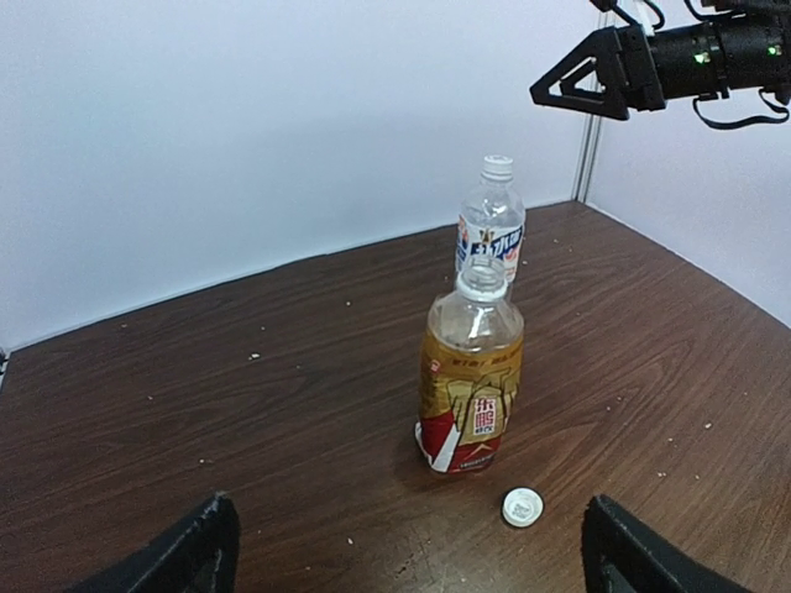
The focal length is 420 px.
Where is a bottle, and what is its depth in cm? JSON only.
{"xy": [471, 358], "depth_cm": 25.5}
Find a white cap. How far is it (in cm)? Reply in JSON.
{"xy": [523, 505], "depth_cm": 29.5}
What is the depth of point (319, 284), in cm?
55.2
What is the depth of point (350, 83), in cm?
52.5
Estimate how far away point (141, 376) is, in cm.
39.9
